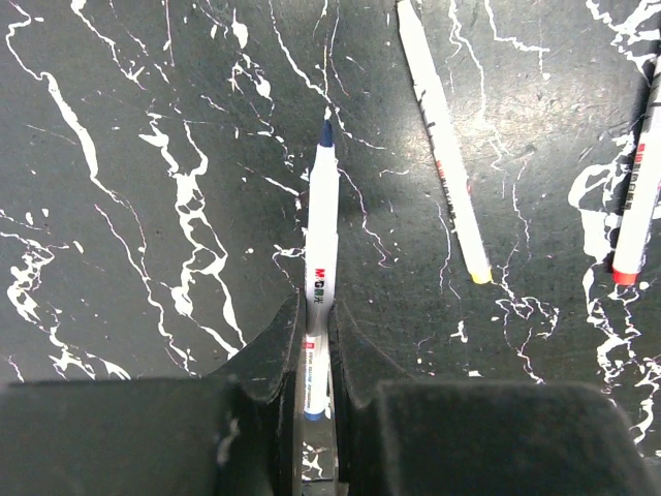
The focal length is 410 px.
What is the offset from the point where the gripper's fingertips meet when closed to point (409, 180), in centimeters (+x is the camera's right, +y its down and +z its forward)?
(4.1, -5.1, 3.5)

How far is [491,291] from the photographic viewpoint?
21.0 centimetres

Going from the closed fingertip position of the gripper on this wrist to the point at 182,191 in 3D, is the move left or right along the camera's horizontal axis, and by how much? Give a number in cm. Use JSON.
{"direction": "left", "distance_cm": 6.8}

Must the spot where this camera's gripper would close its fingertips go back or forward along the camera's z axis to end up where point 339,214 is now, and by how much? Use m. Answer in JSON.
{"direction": "forward", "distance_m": 0.048}

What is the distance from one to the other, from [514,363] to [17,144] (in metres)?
0.288

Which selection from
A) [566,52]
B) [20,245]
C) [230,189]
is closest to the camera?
[566,52]

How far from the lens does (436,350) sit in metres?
0.235

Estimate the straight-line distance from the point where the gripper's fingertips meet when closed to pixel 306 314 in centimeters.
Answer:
2.2

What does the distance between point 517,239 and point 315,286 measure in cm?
11.5

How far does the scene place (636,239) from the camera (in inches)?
6.99

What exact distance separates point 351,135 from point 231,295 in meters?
0.112

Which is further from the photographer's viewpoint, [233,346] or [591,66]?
[233,346]

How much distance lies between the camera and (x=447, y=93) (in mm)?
164

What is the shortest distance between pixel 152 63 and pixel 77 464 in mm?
178

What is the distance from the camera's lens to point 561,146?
0.556 feet

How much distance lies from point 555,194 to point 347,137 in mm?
97

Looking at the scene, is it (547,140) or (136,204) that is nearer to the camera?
(547,140)

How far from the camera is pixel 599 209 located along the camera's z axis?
0.182m

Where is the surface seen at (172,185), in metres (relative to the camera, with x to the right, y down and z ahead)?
(-0.074, -0.032, 0.198)

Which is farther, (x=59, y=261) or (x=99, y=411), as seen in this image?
(x=59, y=261)

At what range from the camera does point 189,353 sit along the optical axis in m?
0.257

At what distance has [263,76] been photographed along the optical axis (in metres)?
0.168

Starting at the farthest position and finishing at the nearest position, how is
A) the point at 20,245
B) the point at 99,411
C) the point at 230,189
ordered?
the point at 20,245, the point at 230,189, the point at 99,411

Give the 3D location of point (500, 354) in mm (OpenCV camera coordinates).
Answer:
(102, 60, 231)

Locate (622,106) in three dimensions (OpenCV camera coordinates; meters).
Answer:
(0.119, -0.057, 0.160)

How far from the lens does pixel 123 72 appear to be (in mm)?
173

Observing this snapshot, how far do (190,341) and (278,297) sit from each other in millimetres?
70
